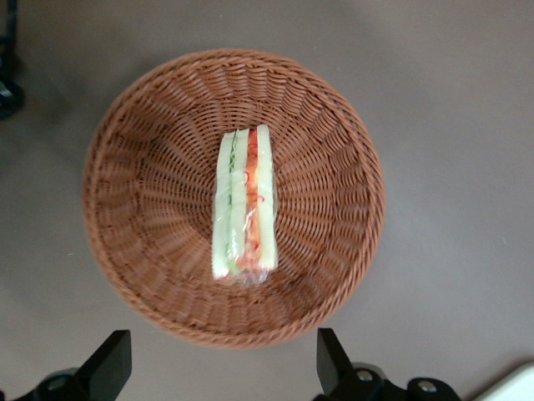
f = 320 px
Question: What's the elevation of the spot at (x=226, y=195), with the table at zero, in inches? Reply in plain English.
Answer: It's 3.0 inches up.

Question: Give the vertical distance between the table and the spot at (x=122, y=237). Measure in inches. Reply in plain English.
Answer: It's 1.7 inches up.

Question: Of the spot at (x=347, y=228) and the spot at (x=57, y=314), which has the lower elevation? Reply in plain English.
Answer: It's the spot at (x=57, y=314).

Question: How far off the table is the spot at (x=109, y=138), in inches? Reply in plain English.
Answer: It's 2.4 inches up.

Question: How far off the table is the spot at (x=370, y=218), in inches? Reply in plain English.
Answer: It's 2.0 inches up.

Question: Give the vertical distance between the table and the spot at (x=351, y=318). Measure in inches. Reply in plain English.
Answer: Its height is 0.0 inches.

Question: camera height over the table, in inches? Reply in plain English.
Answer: The camera is at 14.0 inches.

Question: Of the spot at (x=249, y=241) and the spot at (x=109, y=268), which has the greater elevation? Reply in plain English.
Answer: It's the spot at (x=249, y=241).

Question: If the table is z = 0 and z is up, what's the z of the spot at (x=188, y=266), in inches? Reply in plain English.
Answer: Its height is 0.6 inches.

